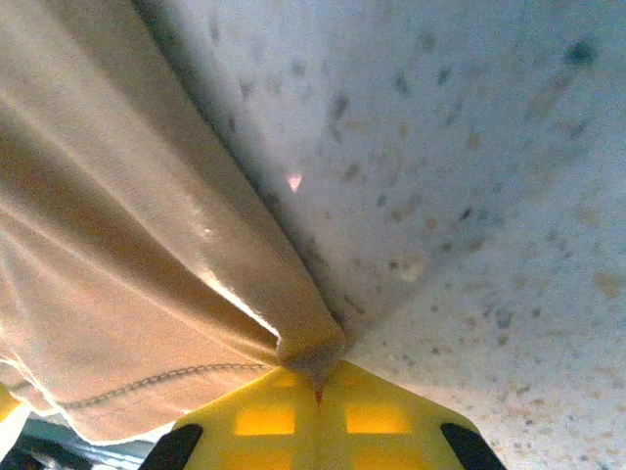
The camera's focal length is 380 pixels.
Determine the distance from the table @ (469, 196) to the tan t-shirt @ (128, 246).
Approximately 6.8 cm.
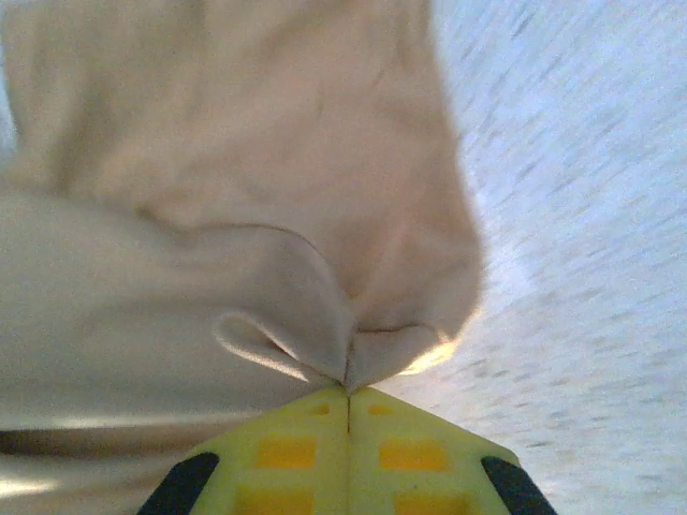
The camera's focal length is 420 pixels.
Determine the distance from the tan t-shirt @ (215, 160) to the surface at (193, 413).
Approximately 8.7 cm.
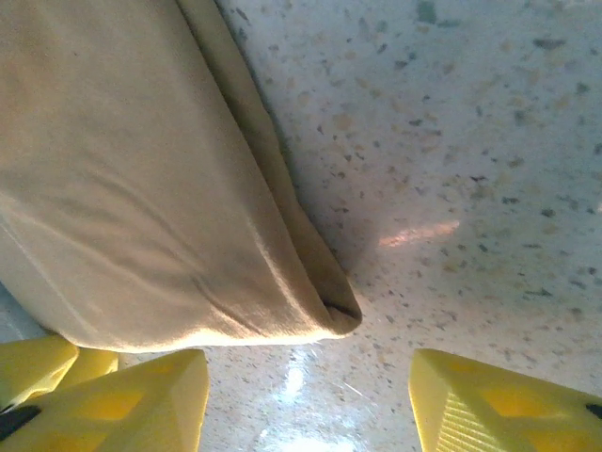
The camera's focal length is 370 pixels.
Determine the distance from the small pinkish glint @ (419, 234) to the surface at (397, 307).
Approximately 2.9 cm.
